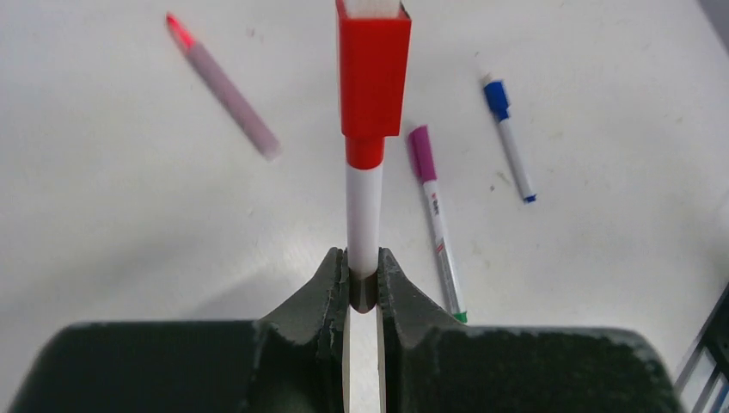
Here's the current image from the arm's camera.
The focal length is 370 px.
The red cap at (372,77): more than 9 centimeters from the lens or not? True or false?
false
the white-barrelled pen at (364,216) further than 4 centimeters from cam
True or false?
true
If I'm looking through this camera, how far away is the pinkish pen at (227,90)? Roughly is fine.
The distance from the camera to the pinkish pen at (227,90) is 22 centimeters.
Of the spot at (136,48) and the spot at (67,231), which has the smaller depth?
In this photo, of the spot at (136,48) and the spot at (67,231), the one closer to the camera is the spot at (67,231).
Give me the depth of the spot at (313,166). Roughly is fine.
Judging by eye, the spot at (313,166) is 24 centimeters from the camera.
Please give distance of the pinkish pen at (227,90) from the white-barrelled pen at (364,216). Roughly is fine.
The segment joining the pinkish pen at (227,90) and the white-barrelled pen at (364,216) has a length of 17 centimeters.
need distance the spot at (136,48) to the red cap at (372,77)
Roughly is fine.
Between the spot at (136,48) and the red cap at (372,77), the distance is 22 centimeters.
